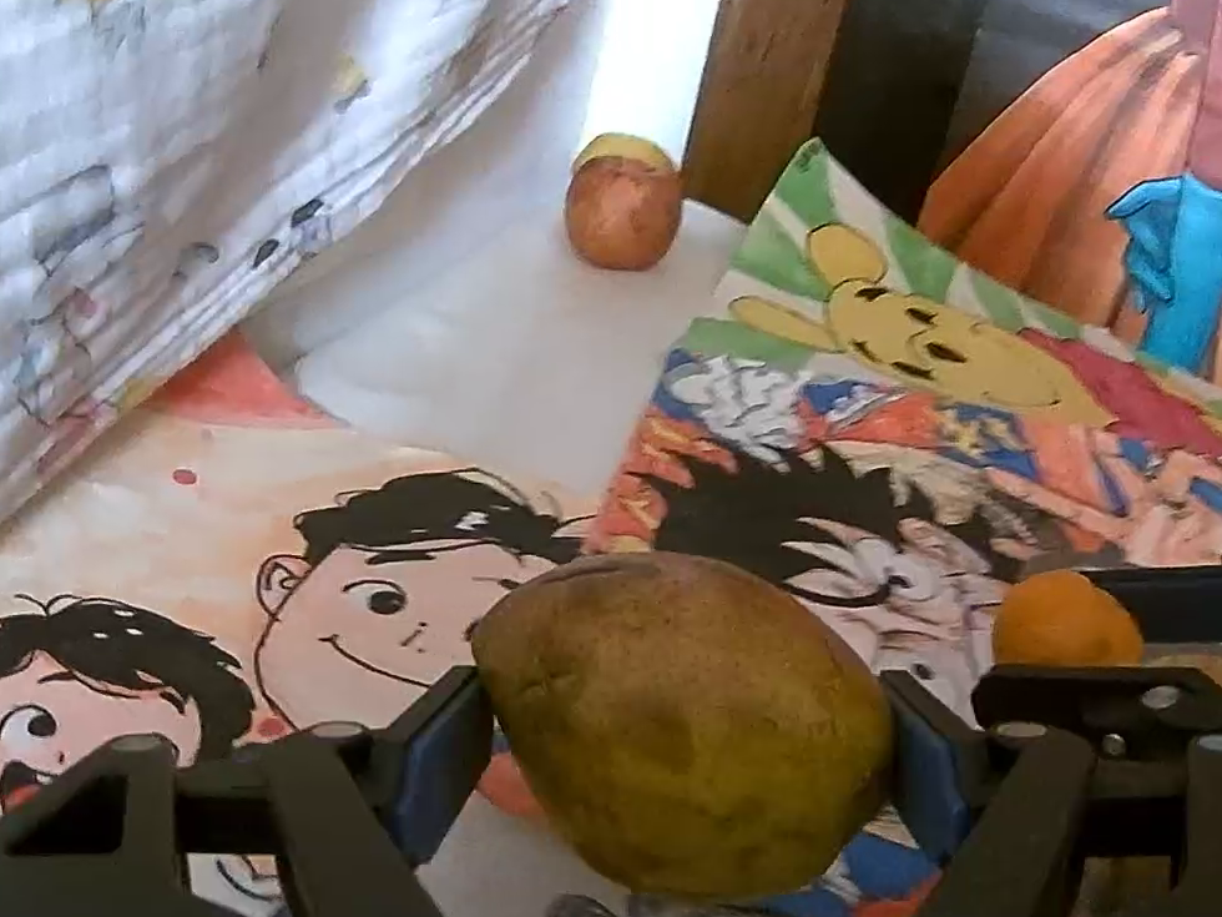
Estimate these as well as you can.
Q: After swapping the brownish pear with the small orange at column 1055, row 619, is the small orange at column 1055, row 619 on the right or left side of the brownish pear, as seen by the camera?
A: left
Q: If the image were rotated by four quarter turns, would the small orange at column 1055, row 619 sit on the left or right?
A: right
